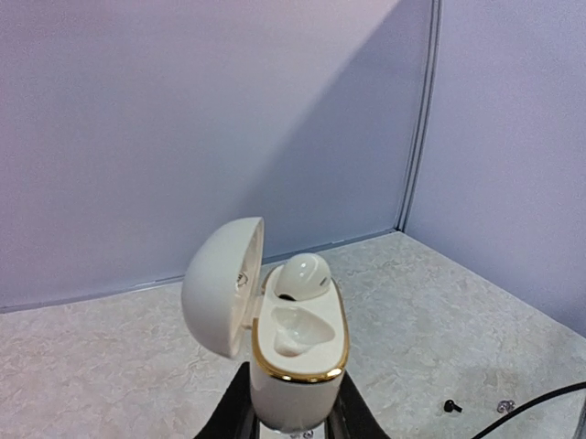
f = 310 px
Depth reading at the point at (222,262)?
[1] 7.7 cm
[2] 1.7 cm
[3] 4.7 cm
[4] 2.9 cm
1

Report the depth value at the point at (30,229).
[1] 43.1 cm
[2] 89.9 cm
1

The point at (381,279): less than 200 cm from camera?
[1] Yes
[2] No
1

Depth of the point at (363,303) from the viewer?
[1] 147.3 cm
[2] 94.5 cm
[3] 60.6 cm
3

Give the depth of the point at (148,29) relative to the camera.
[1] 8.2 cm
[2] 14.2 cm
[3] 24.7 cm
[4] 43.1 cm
4

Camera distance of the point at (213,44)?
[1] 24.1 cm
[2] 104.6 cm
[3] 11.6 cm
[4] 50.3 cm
4

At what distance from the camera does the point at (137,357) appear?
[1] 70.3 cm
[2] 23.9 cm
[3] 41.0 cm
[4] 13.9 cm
3

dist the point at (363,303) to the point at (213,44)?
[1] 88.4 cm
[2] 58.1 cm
2

